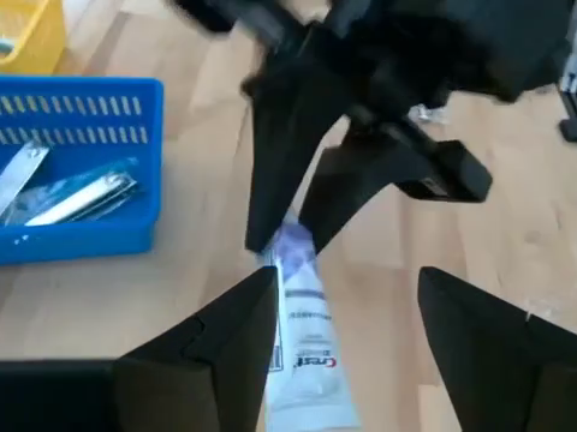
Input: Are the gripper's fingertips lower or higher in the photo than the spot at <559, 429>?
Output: Higher.
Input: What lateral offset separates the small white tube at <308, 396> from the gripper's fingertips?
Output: Left 1.2 cm.
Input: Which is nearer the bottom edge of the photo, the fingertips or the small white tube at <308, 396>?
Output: The small white tube at <308, 396>.
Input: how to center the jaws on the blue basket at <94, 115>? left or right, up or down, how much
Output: Left 16.3 cm and up 3.2 cm.
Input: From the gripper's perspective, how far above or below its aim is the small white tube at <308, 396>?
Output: Down 4.0 cm.
